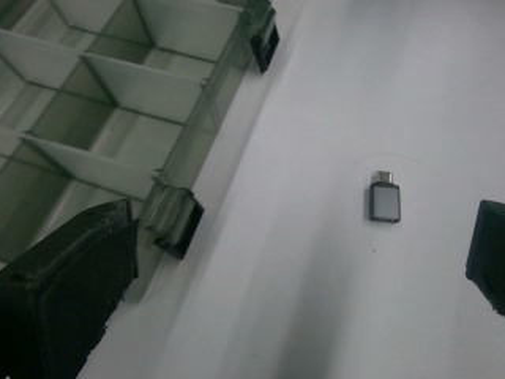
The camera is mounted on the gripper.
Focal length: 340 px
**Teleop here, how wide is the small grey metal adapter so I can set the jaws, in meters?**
About 0.015 meters.

